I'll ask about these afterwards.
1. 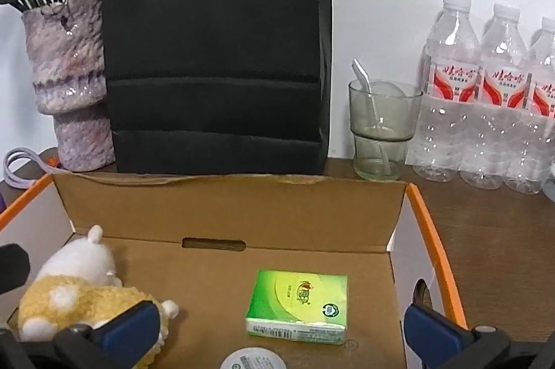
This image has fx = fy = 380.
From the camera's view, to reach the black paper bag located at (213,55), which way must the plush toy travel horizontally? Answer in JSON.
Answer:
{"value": "right"}
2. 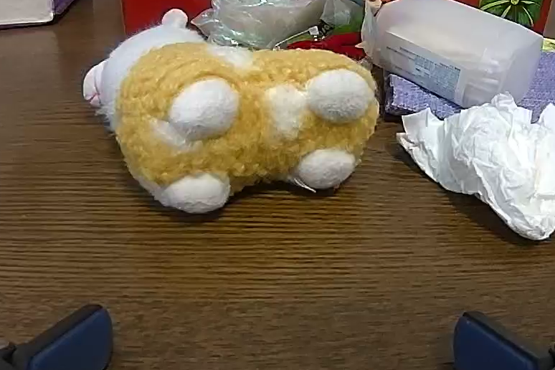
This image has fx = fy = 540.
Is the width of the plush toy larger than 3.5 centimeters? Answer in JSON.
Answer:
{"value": true}
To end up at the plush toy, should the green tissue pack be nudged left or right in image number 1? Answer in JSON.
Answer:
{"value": "left"}
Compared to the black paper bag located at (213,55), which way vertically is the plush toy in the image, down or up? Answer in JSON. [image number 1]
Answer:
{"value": "down"}
